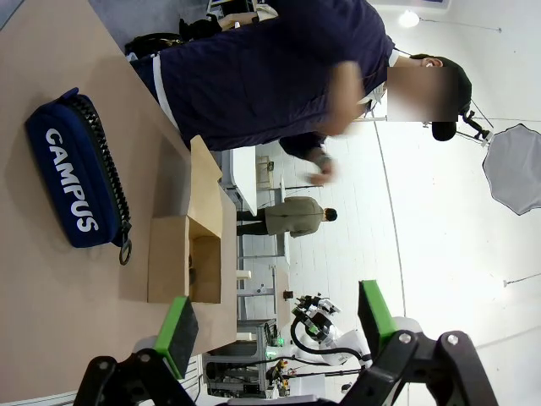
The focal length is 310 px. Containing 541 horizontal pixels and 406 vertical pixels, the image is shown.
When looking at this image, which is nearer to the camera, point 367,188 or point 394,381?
point 394,381

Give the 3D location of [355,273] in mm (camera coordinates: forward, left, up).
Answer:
(4107, -1182, -923)

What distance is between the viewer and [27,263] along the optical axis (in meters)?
0.285

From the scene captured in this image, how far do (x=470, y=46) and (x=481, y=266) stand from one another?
380.4 cm

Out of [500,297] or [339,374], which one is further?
[500,297]

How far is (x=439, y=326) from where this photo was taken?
145.05 inches

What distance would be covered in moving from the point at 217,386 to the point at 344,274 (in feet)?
7.849

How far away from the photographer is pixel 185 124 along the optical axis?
83.6cm

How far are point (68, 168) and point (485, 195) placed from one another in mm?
5087

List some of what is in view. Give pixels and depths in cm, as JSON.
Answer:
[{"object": "box", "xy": [170, 269], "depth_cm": 58.9}]

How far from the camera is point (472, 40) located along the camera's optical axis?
407.9 cm

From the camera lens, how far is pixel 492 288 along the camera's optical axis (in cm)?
359.9

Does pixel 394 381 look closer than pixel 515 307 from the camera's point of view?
Yes

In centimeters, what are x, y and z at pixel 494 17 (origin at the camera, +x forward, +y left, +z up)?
(350.9, -391.3, 332.3)

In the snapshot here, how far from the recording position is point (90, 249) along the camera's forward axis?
0.417 m

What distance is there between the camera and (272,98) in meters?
0.782

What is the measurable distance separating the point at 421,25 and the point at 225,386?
6.179 m

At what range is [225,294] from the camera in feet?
3.579
